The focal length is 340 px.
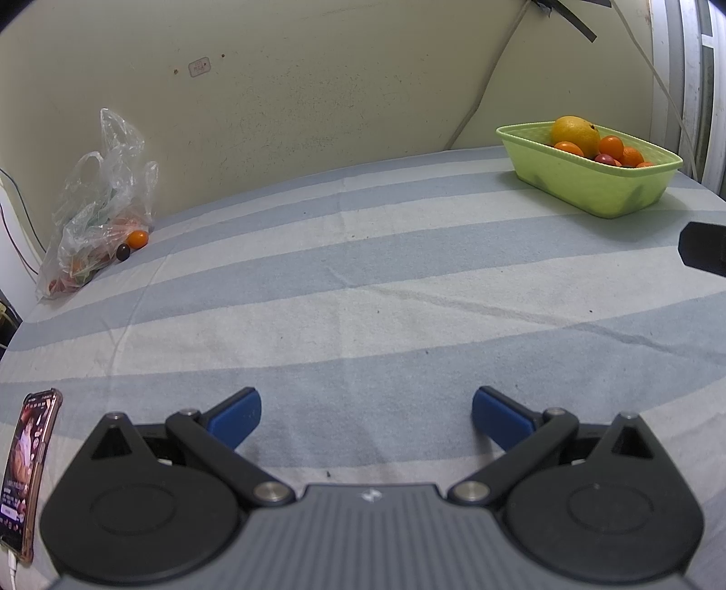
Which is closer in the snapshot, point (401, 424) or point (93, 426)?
point (401, 424)

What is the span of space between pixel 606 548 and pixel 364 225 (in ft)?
0.957

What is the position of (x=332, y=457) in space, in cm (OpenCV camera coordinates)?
(-1.8, 6.7, 14.5)

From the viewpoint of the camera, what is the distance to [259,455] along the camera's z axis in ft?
0.493

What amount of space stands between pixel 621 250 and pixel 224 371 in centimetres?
30.3

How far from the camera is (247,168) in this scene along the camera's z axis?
0.465 meters

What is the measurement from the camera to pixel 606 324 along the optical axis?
16.7cm

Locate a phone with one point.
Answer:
(25, 472)

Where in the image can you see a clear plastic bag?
(98, 213)

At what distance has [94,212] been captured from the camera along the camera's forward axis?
0.369 metres

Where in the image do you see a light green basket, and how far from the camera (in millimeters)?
(604, 191), 222 millimeters

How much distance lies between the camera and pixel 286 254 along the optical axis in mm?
288

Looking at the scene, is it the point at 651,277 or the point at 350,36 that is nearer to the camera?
the point at 651,277

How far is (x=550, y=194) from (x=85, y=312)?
55.5 centimetres

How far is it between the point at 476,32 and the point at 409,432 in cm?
51.0

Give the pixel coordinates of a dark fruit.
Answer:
(123, 252)

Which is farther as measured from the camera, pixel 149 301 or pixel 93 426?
pixel 149 301

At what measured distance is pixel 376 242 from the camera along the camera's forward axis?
0.896 ft

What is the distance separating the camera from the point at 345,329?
20.5cm

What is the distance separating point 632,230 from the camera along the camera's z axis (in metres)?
0.227

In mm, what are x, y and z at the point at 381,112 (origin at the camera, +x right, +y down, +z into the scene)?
(13, -289, 426)
